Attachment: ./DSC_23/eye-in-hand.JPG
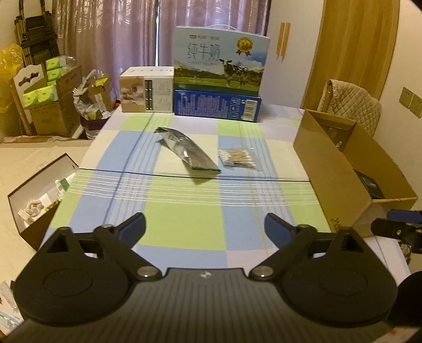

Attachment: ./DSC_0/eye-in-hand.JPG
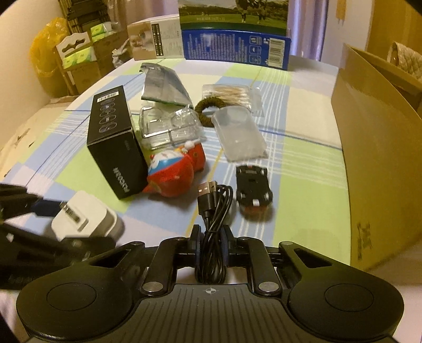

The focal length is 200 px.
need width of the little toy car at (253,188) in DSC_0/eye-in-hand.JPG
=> The little toy car at (253,188) in DSC_0/eye-in-hand.JPG: about 1.2 in.
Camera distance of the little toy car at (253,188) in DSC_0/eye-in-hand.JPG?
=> Depth: 7.0 in.
